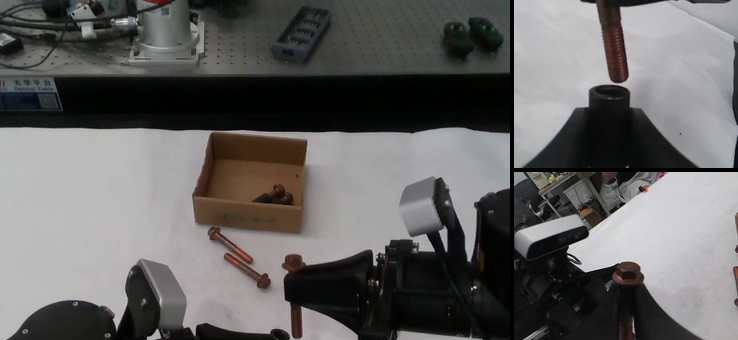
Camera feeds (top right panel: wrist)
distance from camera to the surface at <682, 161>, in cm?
About 8cm
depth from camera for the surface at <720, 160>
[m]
About 0.31m
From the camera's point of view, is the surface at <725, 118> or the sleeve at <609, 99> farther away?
The surface at <725, 118>
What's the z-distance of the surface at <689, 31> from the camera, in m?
About 0.56m
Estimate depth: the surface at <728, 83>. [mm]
About 456mm
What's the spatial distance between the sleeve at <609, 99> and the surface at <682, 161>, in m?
About 0.04m
